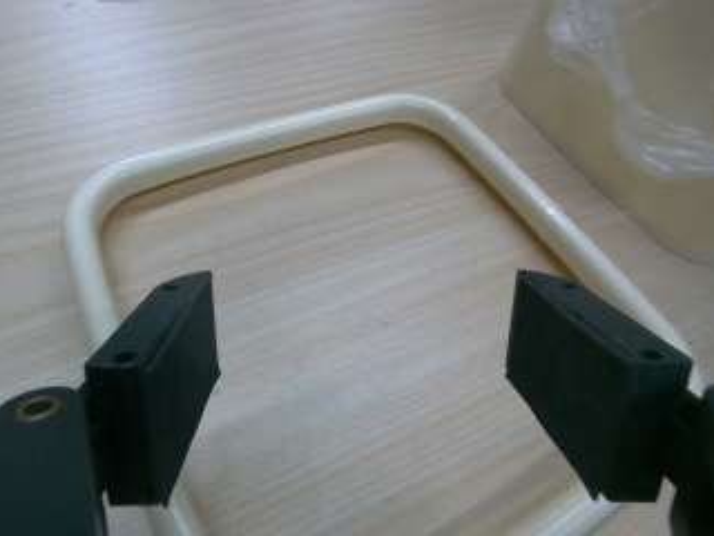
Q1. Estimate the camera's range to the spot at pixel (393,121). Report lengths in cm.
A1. It's roughly 20.9 cm from the lens.

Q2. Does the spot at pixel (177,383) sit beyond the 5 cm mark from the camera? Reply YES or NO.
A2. YES

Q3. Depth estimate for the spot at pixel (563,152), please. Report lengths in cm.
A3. Close to 22.8 cm.

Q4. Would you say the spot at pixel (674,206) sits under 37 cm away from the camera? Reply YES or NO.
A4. YES

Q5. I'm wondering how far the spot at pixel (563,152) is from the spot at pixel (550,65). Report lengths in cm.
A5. That's roughly 3.9 cm.

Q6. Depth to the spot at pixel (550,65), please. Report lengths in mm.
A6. 220 mm, roughly.

